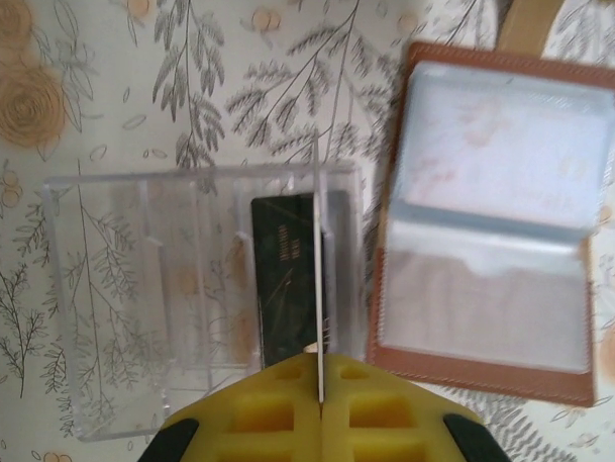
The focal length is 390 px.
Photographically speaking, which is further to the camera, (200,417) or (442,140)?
(442,140)

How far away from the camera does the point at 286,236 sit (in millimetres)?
165

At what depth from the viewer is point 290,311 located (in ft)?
0.550

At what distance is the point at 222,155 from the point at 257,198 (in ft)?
0.179

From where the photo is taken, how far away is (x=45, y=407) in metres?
0.223

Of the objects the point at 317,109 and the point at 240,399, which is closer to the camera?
the point at 240,399

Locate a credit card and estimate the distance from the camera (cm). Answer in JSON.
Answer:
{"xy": [286, 279], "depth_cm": 16.6}

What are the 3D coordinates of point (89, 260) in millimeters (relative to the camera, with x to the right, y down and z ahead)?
(-116, 16, 209)

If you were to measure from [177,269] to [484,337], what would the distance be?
0.504 ft

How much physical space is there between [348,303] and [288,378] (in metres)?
0.129

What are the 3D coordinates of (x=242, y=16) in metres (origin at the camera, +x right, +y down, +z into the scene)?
(-0.031, -0.103, 0.187)

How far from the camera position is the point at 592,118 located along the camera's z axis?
175 mm

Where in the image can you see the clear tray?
(108, 289)

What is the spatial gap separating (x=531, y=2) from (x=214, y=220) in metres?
0.183

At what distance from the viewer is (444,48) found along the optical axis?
0.181 meters

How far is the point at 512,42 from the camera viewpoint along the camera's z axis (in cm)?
18.1

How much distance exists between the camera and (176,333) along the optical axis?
21.2cm

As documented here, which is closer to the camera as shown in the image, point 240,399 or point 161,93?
point 240,399

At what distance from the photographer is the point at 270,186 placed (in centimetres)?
19.8
